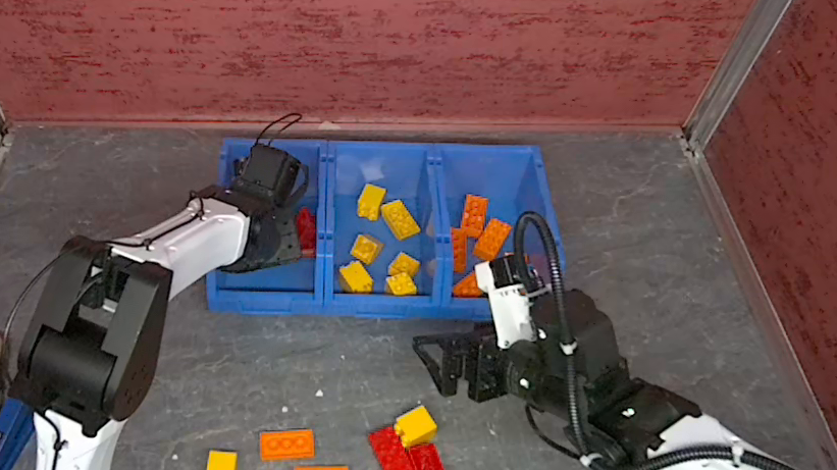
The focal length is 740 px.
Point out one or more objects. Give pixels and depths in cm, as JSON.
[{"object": "yellow lego bottom left small", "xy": [221, 469], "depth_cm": 85.9}, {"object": "yellow lego", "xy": [359, 281], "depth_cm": 100.6}, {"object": "orange lego", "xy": [476, 206], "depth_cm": 112.0}, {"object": "yellow lego", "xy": [416, 426], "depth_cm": 89.2}]
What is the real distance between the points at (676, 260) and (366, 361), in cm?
48.8
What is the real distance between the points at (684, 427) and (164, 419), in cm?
59.4
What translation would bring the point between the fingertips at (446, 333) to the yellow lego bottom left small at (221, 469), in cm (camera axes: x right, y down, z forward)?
-26.0, 15.9, 0.7
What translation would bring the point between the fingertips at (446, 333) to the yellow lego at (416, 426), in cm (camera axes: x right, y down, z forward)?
-2.9, 11.9, 4.0
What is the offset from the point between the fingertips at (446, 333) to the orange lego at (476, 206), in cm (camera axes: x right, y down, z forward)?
9.4, -14.4, 26.7
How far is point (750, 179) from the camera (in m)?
1.135
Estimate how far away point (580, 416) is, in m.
0.639
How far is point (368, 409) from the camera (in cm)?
92.9
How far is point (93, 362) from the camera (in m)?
0.571
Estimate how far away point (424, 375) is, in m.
0.969
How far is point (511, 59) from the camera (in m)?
1.157
